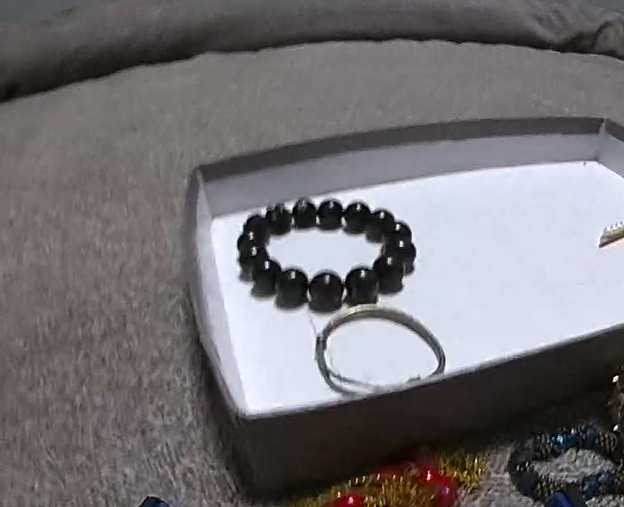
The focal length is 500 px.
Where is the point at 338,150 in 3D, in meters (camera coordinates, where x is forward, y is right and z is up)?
(0.292, 0.015, 0.061)

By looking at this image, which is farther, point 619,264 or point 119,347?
point 619,264

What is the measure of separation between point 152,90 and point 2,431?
1.697ft

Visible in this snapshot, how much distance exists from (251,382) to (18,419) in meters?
0.095

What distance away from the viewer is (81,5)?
1817 millimetres

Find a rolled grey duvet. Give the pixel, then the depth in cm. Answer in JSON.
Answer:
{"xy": [280, 29], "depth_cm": 76.4}

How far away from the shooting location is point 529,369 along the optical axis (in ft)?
0.440

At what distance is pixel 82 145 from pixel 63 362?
31.3cm

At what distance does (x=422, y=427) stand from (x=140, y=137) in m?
0.383

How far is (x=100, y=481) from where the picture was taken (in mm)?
141

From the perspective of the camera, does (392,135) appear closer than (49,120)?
Yes

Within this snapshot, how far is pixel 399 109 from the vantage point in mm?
455

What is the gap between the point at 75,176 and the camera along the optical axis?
372 millimetres

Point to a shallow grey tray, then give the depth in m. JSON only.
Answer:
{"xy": [526, 397], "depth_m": 0.143}

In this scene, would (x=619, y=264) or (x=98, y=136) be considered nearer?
(x=619, y=264)

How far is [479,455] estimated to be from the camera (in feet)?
0.463

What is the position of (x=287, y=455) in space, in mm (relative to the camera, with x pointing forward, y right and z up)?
(130, -7, -54)

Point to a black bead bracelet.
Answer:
(327, 250)

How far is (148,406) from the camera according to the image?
0.169 metres

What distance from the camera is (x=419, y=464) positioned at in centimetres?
13.5
